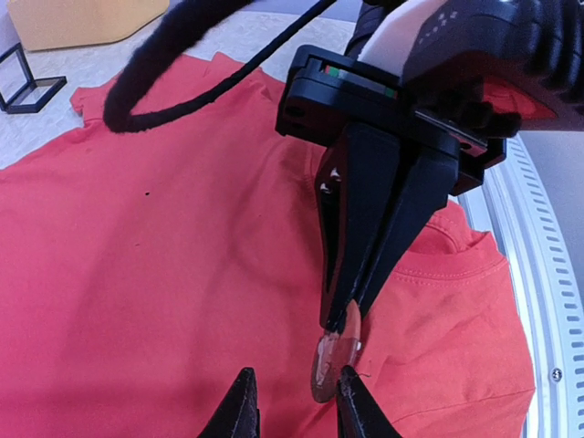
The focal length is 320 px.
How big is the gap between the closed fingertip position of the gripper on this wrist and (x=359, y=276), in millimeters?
44

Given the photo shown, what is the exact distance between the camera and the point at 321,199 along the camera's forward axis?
15.0 cm

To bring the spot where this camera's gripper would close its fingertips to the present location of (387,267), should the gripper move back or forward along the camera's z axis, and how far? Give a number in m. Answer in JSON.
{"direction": "forward", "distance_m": 0.022}

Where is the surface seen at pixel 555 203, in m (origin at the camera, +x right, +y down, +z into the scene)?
(0.266, -0.017, 0.251)

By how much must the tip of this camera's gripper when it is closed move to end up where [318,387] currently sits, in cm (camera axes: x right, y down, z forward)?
(0.9, 1.4, 1.9)

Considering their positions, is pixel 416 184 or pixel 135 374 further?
pixel 135 374

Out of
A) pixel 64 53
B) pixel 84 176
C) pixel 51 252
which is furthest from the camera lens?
pixel 64 53

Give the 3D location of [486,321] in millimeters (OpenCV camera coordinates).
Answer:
(127, 67, 177)

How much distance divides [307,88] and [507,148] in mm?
295

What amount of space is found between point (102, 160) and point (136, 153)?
3.3 centimetres

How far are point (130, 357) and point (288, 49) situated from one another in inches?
15.17

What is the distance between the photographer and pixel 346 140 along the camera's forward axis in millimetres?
112

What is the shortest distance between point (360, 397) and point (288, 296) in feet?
0.375

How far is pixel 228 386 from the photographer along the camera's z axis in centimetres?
15.3

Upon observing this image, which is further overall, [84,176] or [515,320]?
[84,176]

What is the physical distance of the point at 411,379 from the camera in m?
0.159

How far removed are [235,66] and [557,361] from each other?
41.3 centimetres

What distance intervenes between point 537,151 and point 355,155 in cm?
33.2

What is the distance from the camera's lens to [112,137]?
259mm

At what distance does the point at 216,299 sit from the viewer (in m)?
0.182

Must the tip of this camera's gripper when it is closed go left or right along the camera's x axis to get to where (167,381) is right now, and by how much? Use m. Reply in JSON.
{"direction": "left", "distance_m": 0.069}

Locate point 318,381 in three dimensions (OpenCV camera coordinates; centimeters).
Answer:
(1.0, 6.3, 11.4)

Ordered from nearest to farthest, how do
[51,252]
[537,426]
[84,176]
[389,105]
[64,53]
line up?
1. [389,105]
2. [537,426]
3. [51,252]
4. [84,176]
5. [64,53]

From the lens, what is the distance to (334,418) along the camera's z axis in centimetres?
14.1

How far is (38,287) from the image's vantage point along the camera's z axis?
0.567 ft

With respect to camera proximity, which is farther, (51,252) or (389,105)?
(51,252)

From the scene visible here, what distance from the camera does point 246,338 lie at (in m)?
0.170
